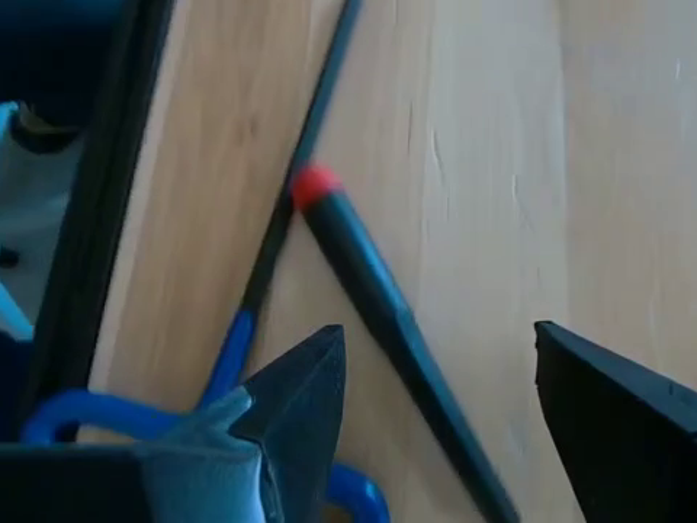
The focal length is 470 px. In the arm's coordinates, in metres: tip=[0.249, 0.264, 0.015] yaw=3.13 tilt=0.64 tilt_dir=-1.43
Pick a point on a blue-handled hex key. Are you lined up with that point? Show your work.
Blue-handled hex key: pixel (222, 362)
Spot straight below the gripper: (445, 351)
Offset right in the image ~ -0.063 m
Offset up in the image ~ -0.003 m
Image right, in the arm's axes = (cos(yaw), sin(yaw)) = (cos(3.13), sin(3.13)) = (-1.000, 0.012)
Image up, in the arm's axes = (-sin(yaw), cos(yaw)) = (-0.012, -1.000)
Move = offset right * image right + offset up * image up = -0.063 * (-1.000, 0.012) + (-0.003) * (-0.012, -1.000) = (0.063, 0.002) m
Target = tip + move = (0.249, 0.264) + (0.063, 0.002) = (0.312, 0.266) m
Distance to move = sqrt(0.063**2 + 0.002**2) = 0.063 m
Lined up (within 0.02 m)? 0.063 >= 0.02, so no
